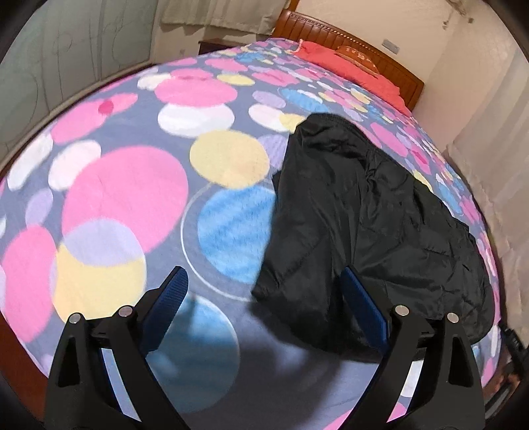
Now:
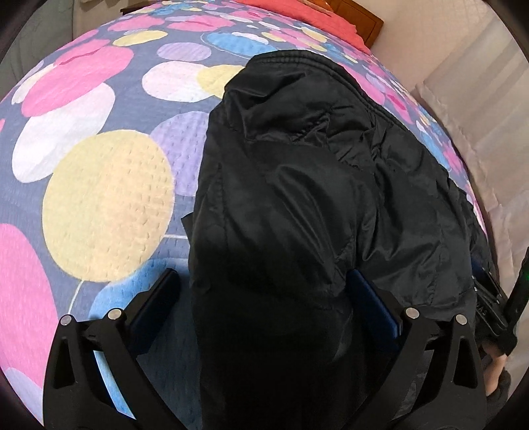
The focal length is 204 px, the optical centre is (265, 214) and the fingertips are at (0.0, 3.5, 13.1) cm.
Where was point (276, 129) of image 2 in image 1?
[315, 147]
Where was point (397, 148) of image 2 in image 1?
[386, 173]
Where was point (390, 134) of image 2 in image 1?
[384, 165]
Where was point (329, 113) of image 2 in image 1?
[341, 146]
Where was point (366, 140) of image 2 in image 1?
[361, 164]
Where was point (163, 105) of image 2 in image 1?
[262, 128]
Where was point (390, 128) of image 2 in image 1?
[385, 162]
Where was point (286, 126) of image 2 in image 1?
[319, 147]
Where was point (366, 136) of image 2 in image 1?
[362, 161]
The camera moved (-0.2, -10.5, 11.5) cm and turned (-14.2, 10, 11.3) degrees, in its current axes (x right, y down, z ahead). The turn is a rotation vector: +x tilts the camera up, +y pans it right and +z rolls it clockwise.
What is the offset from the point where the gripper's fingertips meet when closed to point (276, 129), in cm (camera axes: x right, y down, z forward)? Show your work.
Same point in image 1: (315, 147)
Lens distortion: too large to triangulate
Depth by eye: about 13.8 cm
Right of the camera: about 0.7 cm
Down from the camera: about -6.1 cm
Offset = (right, down, depth) - fingertips = (0.7, -6.1, 13.8) - (0.0, 3.5, 13.1) = (0.7, -9.6, 0.7) cm
Would the fingertips close on that exact spot? no
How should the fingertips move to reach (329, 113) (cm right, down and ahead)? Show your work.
Same point in image 1: (341, 146)
Lens distortion: too large to triangulate
Depth by eye: about 13.8 cm
Right of the camera: about 4.9 cm
Down from the camera: about -7.7 cm
Offset = (right, down, depth) - fingertips = (4.9, -7.7, 13.8) - (0.0, 3.5, 13.1) = (4.9, -11.2, 0.7) cm
Would the fingertips close on that exact spot? no
